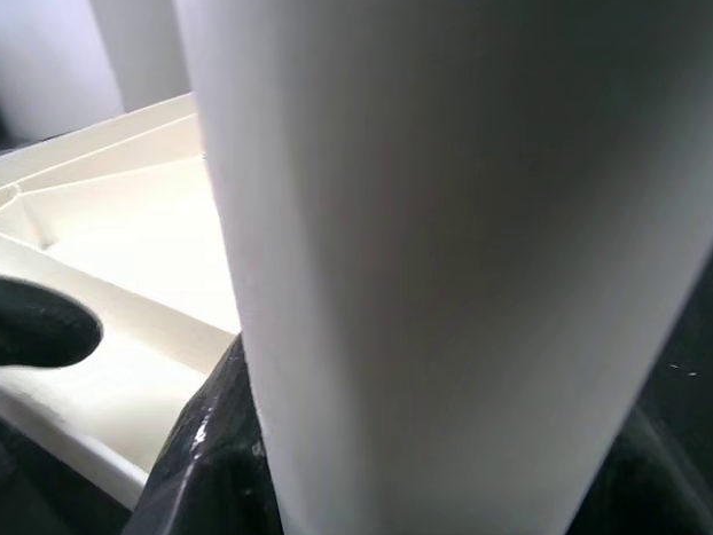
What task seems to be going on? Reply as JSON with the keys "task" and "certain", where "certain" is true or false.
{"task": "possibly handling a smooth white object near a cream tray-like part", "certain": false}
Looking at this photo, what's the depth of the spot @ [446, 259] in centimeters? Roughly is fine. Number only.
5
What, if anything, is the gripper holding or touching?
Possibly a smooth white object; contact is unclear
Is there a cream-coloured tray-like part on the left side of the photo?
Yes, there is
